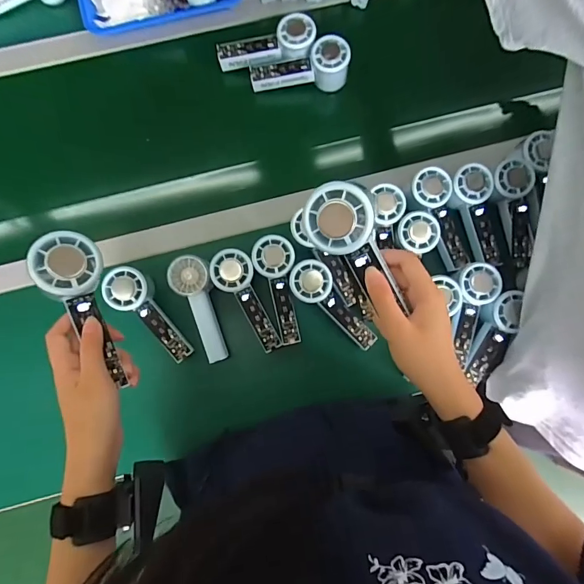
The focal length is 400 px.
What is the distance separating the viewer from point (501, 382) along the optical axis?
1.800 ft

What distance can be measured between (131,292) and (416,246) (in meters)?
0.392

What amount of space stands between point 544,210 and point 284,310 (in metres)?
0.337

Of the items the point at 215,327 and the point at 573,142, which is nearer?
the point at 573,142

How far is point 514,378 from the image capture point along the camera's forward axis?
52.4cm

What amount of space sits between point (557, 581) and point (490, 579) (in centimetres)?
4.2

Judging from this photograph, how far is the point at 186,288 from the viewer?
53.9cm

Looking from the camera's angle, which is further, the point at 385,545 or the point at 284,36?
the point at 284,36

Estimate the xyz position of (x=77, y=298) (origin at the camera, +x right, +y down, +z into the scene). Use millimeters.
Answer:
(-195, 6, 362)

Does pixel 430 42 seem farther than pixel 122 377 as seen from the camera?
Yes

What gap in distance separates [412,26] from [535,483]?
0.756m

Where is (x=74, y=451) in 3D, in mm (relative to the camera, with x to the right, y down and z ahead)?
(-180, 132, 330)

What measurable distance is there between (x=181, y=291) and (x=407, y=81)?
0.613 m

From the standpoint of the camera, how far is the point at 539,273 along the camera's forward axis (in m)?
0.477

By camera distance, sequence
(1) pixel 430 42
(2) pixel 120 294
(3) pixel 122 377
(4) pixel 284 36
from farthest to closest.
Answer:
(1) pixel 430 42, (4) pixel 284 36, (2) pixel 120 294, (3) pixel 122 377

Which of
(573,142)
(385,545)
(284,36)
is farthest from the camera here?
(284,36)

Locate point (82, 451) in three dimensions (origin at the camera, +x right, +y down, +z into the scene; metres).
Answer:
(-0.173, 0.132, 0.330)

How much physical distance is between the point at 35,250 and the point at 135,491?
0.748ft

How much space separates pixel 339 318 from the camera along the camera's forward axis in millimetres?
553

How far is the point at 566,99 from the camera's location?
0.411m

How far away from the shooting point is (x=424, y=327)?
0.328 metres

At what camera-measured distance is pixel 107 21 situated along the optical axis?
626 millimetres

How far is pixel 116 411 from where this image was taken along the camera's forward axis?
358mm
